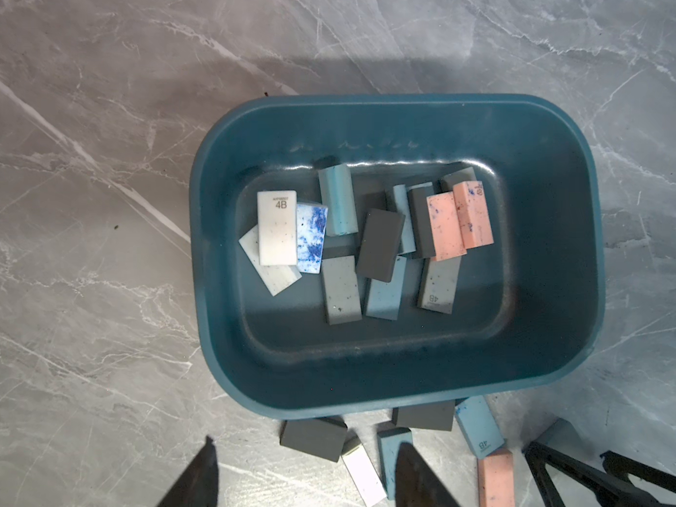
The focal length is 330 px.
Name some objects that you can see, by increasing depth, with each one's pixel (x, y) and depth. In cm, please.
1. white eraser: [276, 210]; 20.5 cm
2. blue eraser: [311, 218]; 21.7 cm
3. gray eraser: [417, 194]; 21.7 cm
4. gray eraser: [382, 232]; 22.1 cm
5. white eraser: [276, 278]; 22.4 cm
6. blue eraser: [396, 196]; 22.5 cm
7. blue eraser: [336, 186]; 22.6 cm
8. pink eraser: [470, 202]; 22.8 cm
9. gray eraser: [339, 278]; 23.3 cm
10. pink eraser: [448, 242]; 23.3 cm
11. gray eraser: [323, 438]; 23.5 cm
12. blue eraser: [383, 301]; 23.7 cm
13. gray eraser: [439, 282]; 24.3 cm
14. gray eraser: [438, 415]; 24.6 cm
15. gray eraser: [447, 183]; 24.6 cm
16. teal plastic bin: [528, 309]; 24.7 cm
17. blue eraser: [477, 424]; 25.0 cm

